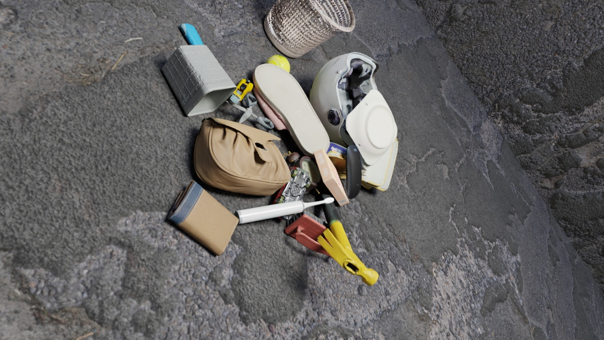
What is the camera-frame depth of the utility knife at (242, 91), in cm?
96.9
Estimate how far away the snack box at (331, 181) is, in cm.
104.2
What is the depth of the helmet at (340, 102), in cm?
118.3
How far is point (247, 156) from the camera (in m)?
0.808
